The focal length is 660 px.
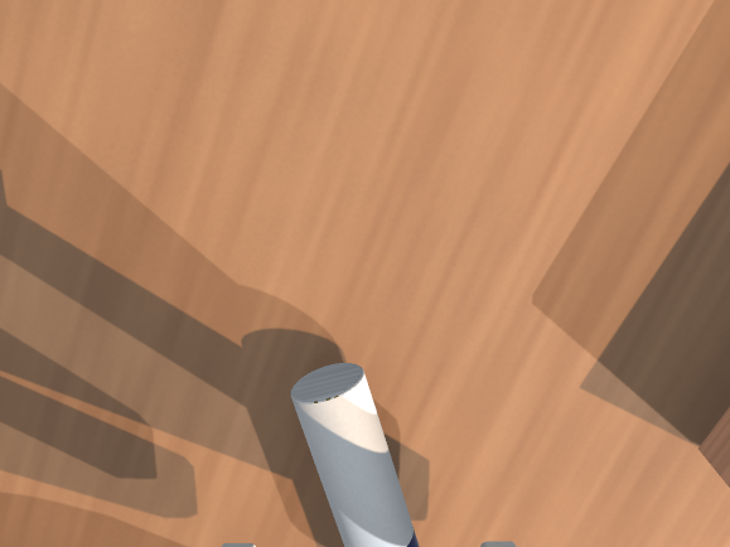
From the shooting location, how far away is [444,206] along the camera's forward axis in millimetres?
120

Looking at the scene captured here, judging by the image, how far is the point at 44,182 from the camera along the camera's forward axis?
0.12 metres

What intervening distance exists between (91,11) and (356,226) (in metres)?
0.06

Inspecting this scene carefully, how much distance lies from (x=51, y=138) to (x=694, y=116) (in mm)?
113

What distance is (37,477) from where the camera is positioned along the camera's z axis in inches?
5.51

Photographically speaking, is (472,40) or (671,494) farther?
(671,494)

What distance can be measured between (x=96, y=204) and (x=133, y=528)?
0.07 metres

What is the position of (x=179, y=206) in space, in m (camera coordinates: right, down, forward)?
(-0.034, -0.012, 0.121)

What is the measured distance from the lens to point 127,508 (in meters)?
0.14

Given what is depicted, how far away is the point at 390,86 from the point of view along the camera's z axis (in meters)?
0.11

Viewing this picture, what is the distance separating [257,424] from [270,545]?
0.03 m

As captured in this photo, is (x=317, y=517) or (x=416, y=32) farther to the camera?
(x=317, y=517)

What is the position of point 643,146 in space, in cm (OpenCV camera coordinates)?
(4.9, -2.2, 11.6)

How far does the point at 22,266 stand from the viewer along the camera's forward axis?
125 millimetres

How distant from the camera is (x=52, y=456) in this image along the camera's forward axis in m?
0.14

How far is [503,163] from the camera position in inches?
4.62
